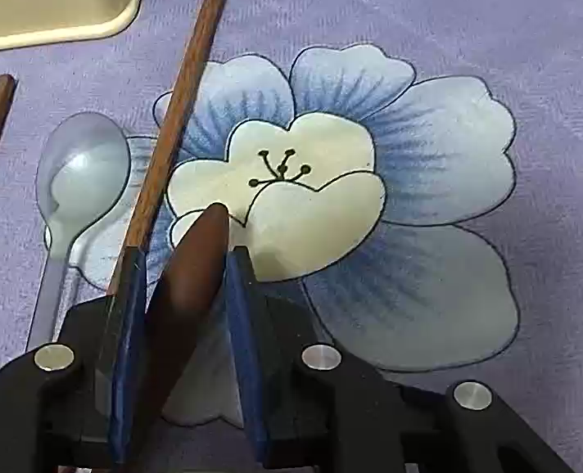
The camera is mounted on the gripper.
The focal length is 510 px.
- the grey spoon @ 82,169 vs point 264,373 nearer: Point 264,373
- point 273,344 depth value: 0.09 metres
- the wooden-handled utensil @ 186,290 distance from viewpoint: 0.12 metres
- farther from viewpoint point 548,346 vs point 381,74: Point 381,74
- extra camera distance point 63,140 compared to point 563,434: 0.05 metres
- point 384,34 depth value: 0.17 metres
